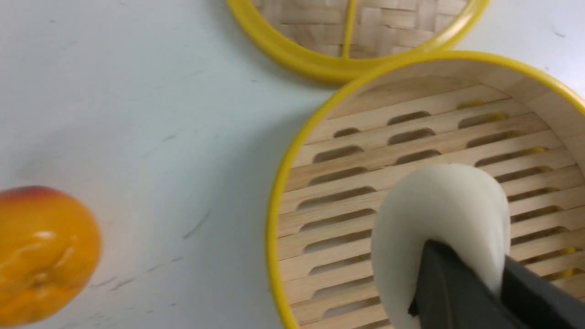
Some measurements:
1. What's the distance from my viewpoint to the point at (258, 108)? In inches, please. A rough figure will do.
12
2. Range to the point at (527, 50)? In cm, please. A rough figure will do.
33
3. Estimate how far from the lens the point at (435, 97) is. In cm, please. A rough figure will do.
28
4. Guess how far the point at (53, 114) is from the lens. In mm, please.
308
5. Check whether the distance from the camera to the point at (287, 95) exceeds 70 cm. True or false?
False
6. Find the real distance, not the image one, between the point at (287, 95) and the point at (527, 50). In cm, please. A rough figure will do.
20
